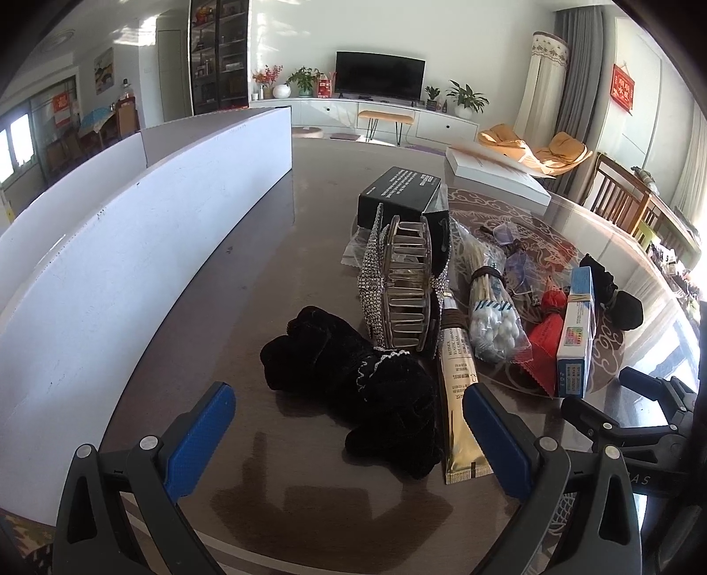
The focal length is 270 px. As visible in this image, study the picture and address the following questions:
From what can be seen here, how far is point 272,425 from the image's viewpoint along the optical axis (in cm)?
13.3

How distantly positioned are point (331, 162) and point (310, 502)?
1.427ft

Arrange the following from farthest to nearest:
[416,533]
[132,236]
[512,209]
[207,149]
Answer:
[512,209]
[207,149]
[132,236]
[416,533]

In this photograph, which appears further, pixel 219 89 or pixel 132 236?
pixel 219 89

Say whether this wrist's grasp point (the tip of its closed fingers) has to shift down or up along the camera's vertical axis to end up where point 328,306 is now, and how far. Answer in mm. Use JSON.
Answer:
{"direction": "up", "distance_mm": 35}

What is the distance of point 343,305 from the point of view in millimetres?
194

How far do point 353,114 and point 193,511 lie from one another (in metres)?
2.94

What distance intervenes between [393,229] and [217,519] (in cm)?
18.7

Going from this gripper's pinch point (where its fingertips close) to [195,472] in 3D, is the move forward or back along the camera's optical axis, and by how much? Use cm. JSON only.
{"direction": "back", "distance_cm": 6.7}

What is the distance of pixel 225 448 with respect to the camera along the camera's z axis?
12.1 cm

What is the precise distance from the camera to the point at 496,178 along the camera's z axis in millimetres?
399

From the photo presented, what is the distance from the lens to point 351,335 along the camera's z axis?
0.14 metres

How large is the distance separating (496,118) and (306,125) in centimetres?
198.7

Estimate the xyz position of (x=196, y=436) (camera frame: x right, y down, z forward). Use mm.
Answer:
(-47, 41, 70)

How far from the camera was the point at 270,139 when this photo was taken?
28.1 centimetres

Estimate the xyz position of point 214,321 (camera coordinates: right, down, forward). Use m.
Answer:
(-0.093, 0.010, 0.176)

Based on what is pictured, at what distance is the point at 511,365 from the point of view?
6.50 inches

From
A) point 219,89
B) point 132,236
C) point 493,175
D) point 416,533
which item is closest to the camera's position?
point 416,533

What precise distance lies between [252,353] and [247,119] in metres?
0.25

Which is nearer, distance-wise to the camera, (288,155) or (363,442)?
(363,442)

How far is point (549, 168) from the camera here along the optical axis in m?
1.39

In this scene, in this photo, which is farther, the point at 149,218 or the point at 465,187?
the point at 465,187

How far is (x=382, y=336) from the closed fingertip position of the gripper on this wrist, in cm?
3.5

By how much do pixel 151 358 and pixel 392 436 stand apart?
6.35 inches

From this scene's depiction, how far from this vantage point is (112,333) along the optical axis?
0.396 ft

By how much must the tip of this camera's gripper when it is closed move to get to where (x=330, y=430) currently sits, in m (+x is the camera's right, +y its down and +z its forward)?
(-0.008, 0.030, 0.004)

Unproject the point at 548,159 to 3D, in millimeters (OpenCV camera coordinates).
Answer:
(1538, -1130, 1422)
